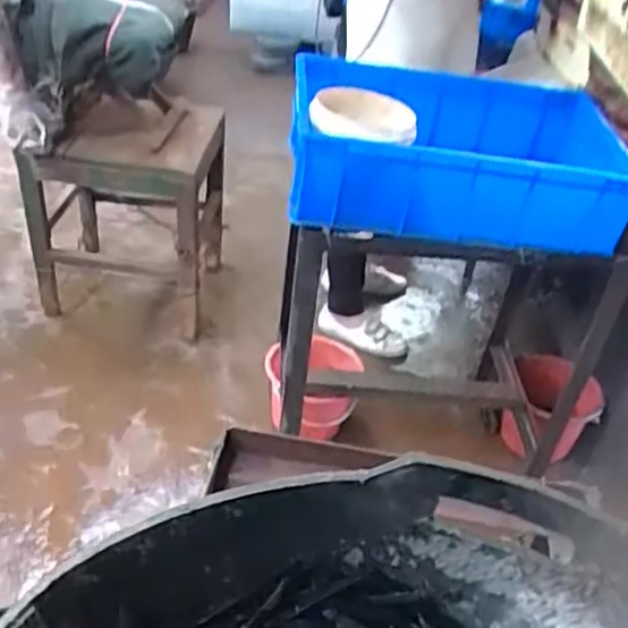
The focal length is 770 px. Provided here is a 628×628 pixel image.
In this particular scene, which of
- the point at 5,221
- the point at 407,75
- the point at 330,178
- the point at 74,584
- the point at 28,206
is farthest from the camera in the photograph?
the point at 5,221

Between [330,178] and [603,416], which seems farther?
[603,416]

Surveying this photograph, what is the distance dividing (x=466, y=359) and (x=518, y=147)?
928 mm

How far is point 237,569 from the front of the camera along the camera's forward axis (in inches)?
19.42

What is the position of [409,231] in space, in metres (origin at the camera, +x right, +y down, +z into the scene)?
(0.142, -0.121, 1.136)

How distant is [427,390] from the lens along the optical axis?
5.633ft

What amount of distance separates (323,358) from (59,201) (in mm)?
848

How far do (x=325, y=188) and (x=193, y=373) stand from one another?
822 mm

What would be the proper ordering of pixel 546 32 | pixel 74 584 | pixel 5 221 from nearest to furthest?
1. pixel 74 584
2. pixel 546 32
3. pixel 5 221

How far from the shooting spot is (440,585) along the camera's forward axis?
51.1 cm

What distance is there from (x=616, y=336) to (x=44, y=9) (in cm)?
135.7

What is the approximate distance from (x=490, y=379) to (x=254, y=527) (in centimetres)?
130.5

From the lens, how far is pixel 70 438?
1.697 m

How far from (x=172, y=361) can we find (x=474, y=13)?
3.288 ft

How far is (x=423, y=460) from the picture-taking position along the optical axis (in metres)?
0.462

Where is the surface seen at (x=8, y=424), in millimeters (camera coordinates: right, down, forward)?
(-673, 244, 1683)

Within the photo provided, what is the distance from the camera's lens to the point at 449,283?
7.521ft

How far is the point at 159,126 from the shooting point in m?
1.873

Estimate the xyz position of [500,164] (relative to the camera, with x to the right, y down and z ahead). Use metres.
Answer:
(0.261, -0.209, 1.078)

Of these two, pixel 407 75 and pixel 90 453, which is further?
pixel 90 453

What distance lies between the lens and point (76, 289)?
1987 mm

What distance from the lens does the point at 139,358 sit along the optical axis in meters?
1.902

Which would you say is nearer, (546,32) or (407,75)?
(407,75)
